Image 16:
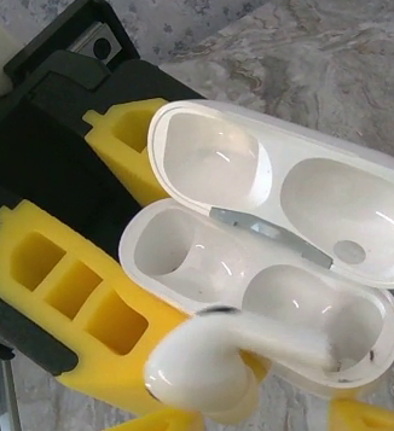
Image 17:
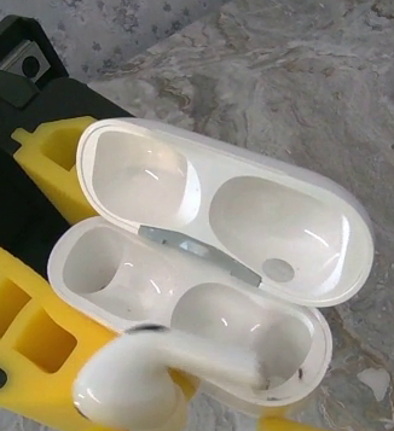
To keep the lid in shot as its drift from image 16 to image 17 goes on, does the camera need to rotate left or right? left
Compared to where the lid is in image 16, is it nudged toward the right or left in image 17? left
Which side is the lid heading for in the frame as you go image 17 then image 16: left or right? right
